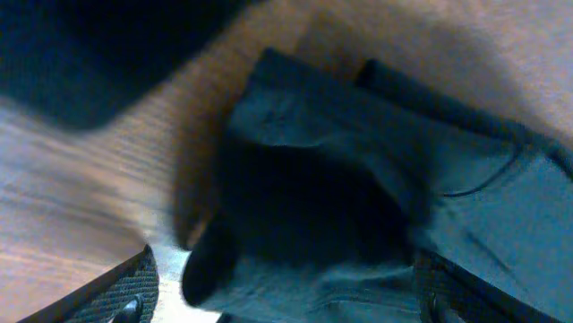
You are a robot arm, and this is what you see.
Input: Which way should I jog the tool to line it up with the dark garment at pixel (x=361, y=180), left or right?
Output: right
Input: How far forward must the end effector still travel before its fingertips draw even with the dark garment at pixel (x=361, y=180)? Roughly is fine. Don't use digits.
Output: one centimetre
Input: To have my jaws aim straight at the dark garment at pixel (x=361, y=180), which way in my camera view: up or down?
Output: up
